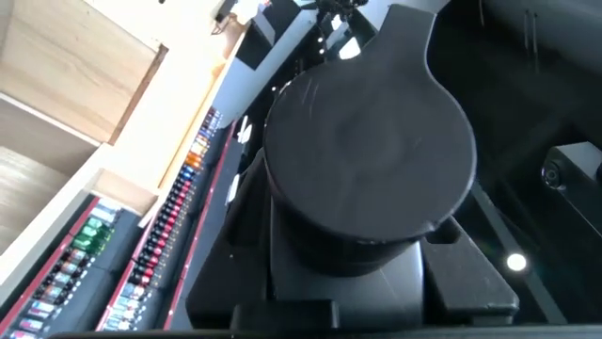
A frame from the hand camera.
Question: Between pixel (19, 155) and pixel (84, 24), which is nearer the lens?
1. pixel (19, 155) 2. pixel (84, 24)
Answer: 2

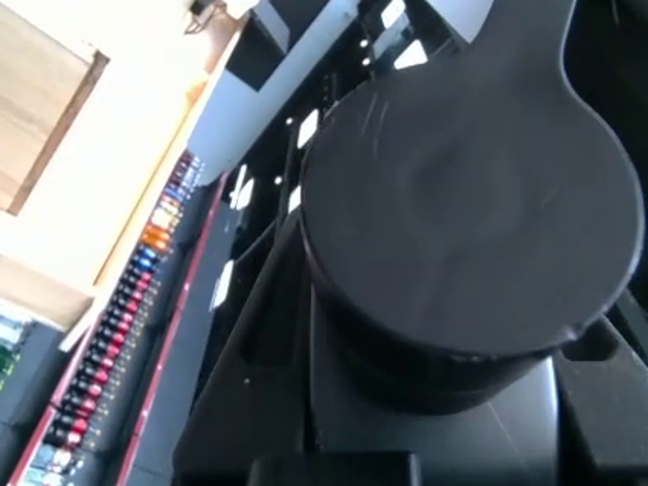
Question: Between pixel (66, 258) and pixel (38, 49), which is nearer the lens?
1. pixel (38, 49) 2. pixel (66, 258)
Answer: 1

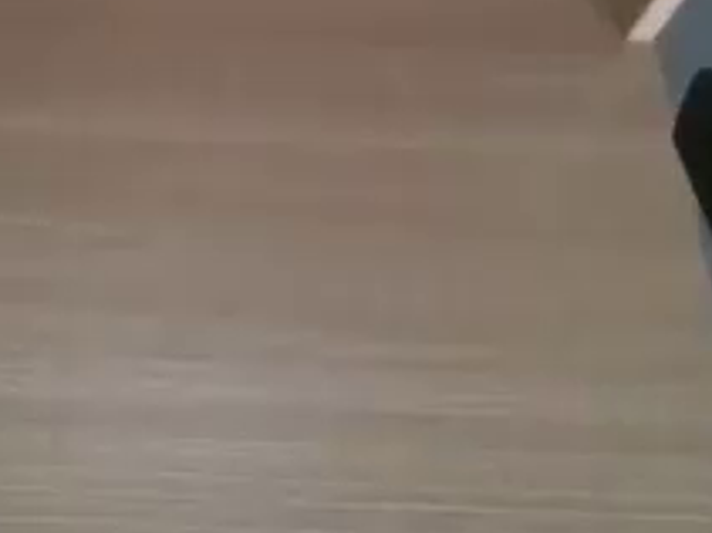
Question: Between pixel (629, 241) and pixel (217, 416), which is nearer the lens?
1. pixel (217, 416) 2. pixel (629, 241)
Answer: 1

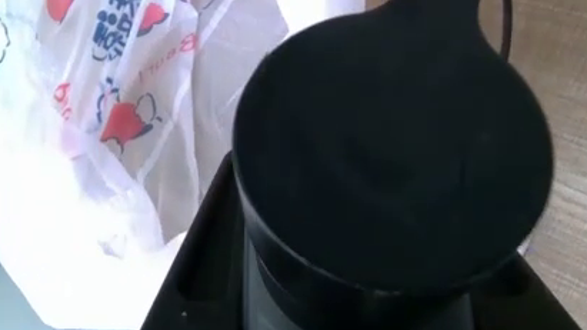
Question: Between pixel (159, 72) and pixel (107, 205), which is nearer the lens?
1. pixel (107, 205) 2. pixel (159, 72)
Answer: 1

